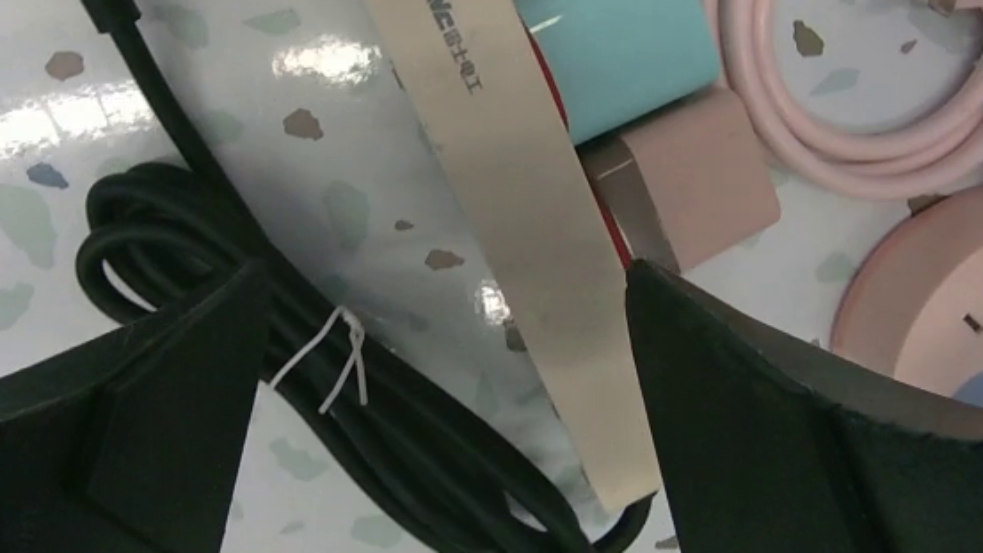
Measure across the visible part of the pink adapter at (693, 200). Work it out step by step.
True span ≈ 4.1 cm
Endpoints: (652, 113), (718, 253)
Apparent span = √((718 - 652)² + (253 - 113)²) = 155 px
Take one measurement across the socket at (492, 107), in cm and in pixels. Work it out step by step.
True span ≈ 2.8 cm
Endpoints: (428, 137), (545, 83)
Apparent span = √((545 - 428)² + (137 - 83)²) = 129 px
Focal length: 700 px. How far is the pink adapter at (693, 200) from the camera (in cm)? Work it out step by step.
Distance from the camera = focal length × true span / apparent span = 700 × 4.1 / 155 = 18.5 cm
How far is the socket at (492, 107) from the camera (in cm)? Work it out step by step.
Distance from the camera = focal length × true span / apparent span = 700 × 2.8 / 129 = 15.2 cm
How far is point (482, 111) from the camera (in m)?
0.149
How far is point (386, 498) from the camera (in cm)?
19.8
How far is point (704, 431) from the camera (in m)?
0.103
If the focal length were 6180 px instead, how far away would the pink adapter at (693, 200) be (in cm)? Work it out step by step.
Distance from the camera = focal length × true span / apparent span = 6180 × 4.1 / 155 = 163.5 cm
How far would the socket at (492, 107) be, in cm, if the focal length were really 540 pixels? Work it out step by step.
Distance from the camera = focal length × true span / apparent span = 540 × 2.8 / 129 = 11.7 cm
